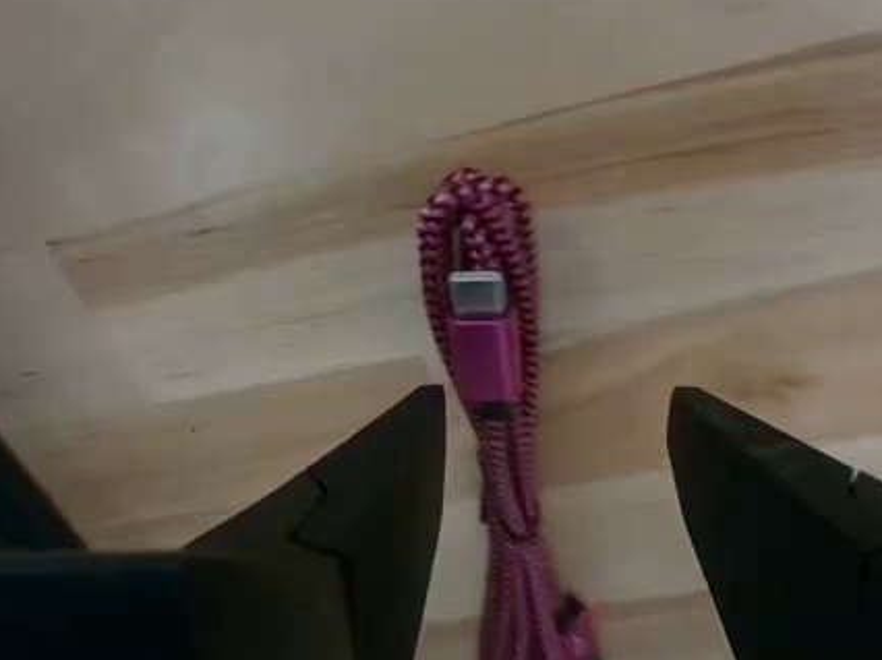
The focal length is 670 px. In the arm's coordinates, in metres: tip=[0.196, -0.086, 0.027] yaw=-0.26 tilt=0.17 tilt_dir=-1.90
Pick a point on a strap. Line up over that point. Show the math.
Strap: at (491, 334)
Going straight down, the gripper lands at: (545, 259)
Offset right in the image ≈ -0.013 m
Offset up in the image ≈ -0.006 m
Image right, in the arm's axes = (cos(yaw), sin(yaw)) = (cos(-0.26), sin(-0.26)) = (0.966, -0.257)
Image up, in the arm's axes = (-sin(yaw), cos(yaw)) = (0.257, 0.966)
Move = offset right × image right + offset up × image up = -0.013 × (0.966, -0.257) + (-0.006) × (0.257, 0.966) = (-0.014, -0.002) m
Goal = tip + move = (0.196, -0.086) + (-0.014, -0.002) = (0.182, -0.088) m
Length of the move = √((-0.014)² + (-0.002)²) = 0.014 m
Lined up to begin with (within 0.02 m)? 0.014 < 0.02, so yes
